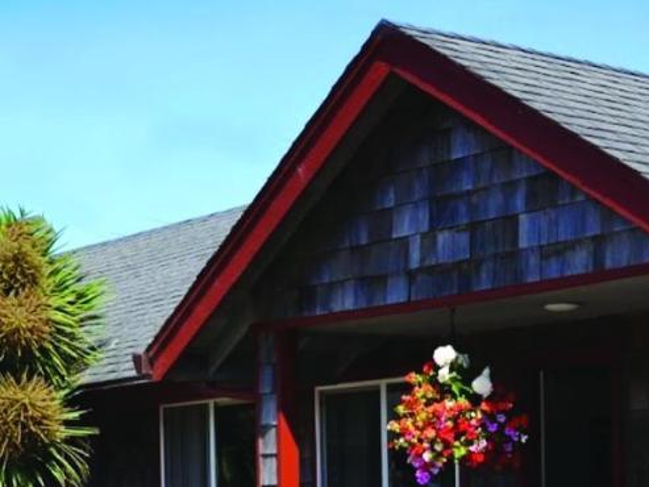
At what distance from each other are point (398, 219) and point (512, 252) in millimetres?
1016

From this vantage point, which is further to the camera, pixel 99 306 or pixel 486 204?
pixel 99 306

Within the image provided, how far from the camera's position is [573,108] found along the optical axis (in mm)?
9401

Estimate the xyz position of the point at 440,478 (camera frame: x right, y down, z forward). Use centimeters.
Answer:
(85, 172, 1235)

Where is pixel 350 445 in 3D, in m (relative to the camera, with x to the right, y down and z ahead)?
(0.20, 1.56, 13.01)

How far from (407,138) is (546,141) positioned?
141 centimetres

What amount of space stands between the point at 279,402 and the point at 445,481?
1.81m

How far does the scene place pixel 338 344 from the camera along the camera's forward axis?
12.5m

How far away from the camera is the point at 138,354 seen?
1178cm

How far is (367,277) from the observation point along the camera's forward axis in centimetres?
1053

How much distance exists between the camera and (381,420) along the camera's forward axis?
497 inches

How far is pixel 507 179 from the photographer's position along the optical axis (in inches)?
378

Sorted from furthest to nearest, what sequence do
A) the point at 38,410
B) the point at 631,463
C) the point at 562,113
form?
the point at 38,410
the point at 631,463
the point at 562,113

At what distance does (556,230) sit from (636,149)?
63cm

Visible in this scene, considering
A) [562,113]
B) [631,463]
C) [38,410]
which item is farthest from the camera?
[38,410]

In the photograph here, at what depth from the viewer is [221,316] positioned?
11409 mm

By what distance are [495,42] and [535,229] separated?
5.18 ft

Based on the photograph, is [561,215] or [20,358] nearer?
[561,215]

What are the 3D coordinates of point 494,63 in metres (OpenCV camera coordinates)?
(0.98, -1.03, 9.85)

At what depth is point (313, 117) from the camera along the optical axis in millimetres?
10473

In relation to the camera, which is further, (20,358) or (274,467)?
(20,358)

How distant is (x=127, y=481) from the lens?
1519cm

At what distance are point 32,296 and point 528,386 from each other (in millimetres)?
4821
